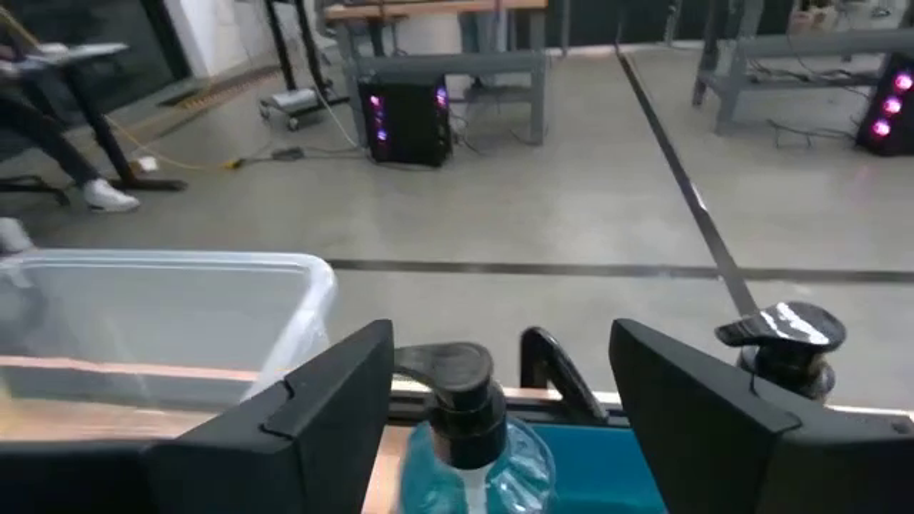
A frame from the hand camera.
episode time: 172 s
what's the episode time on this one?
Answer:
The episode time is 172 s.
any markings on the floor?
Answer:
Yes, dark straight lines run across the grey floor and cross each other on the right side.
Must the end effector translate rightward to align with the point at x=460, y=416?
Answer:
No.
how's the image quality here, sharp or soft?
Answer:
It's a bit soft and blurry overall, though the main objects are still easy to make out.
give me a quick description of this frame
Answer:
A gripper's two dark jaws are around a clear pump-top bottle by a teal container, with a clear plastic bin to the left and a workshop floor with benches and lit-up PC towers behind.
